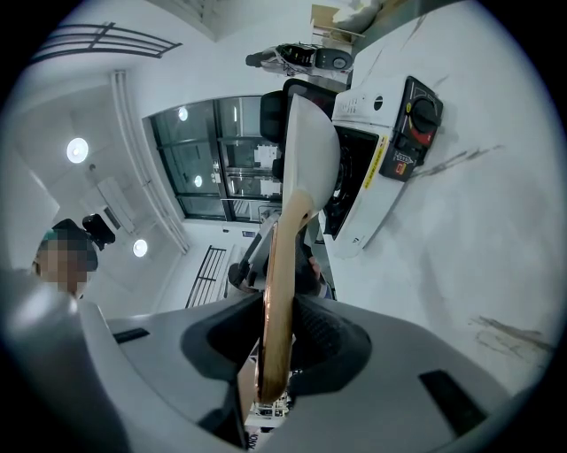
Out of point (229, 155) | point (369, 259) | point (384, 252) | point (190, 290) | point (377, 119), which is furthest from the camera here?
point (190, 290)

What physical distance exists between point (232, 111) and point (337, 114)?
3.021 metres

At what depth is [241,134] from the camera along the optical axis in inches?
97.57

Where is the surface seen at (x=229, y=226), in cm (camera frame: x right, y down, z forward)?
(-158.1, -3.3, 402.6)

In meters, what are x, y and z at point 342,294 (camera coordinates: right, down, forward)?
(0.180, 0.193, 0.347)

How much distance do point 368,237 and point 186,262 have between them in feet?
17.994

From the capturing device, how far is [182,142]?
2.517 m

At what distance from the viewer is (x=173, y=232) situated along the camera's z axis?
3.776 meters

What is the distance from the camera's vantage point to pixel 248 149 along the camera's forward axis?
2.732 m

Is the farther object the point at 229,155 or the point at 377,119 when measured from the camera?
the point at 229,155

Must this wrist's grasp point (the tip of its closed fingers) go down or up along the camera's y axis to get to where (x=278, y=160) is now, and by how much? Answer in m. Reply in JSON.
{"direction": "up", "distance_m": 1.100}

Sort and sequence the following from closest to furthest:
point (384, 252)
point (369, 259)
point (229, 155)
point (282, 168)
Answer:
point (384, 252)
point (369, 259)
point (282, 168)
point (229, 155)

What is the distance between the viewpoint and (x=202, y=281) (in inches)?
151.78

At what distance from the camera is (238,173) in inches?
123.52

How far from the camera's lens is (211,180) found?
332.4cm

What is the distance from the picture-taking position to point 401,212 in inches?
6.71

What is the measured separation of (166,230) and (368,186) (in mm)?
5326

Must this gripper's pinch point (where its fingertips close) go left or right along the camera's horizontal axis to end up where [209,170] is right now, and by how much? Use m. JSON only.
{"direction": "left", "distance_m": 1.842}

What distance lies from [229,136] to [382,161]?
3285 mm

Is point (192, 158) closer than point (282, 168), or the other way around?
point (282, 168)

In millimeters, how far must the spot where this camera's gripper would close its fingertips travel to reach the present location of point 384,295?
219

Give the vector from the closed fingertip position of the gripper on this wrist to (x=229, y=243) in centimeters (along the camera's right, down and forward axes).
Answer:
(-184.4, 51.4, 450.6)

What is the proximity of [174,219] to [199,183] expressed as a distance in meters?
1.607

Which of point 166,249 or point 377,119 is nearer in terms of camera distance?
point 377,119

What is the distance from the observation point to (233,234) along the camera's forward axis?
4.268 m

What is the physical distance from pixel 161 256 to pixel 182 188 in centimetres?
244.9

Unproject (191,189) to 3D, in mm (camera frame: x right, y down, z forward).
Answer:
(-2679, -1157, 3534)
